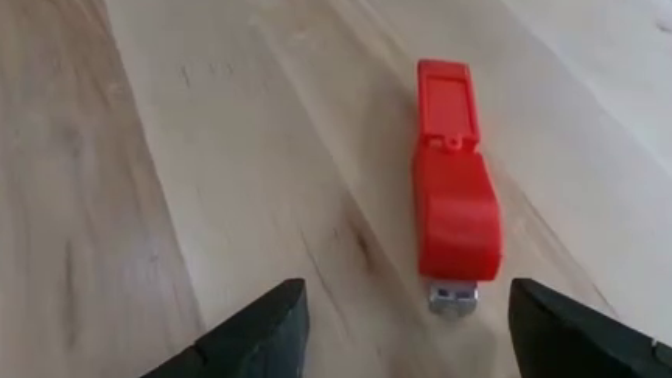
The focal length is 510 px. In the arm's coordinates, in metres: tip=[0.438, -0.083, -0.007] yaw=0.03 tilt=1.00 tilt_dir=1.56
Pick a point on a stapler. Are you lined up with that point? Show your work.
Stapler: at (453, 196)
Where the gripper would land if it went straight down: (415, 305)
Error right in the picture ~ 0.007 m
Error up in the picture ~ 0.018 m
Picture right, in the arm's axes = (cos(yaw), sin(yaw)) = (cos(0.03), sin(0.03)) = (1.000, 0.030)
Picture up, in the arm's axes = (-sin(yaw), cos(yaw)) = (-0.030, 1.000)
Move = error right * picture right + error up * picture up = 0.007 * (1.000, 0.030) + 0.018 * (-0.030, 1.000) = (0.006, 0.018) m
New position = tip + move = (0.438, -0.083) + (0.006, 0.018) = (0.444, -0.065) m
Length of the move = sqrt(0.006**2 + 0.018**2) = 0.019 m
Lined up (within 0.02 m)? 0.019 < 0.02, so yes
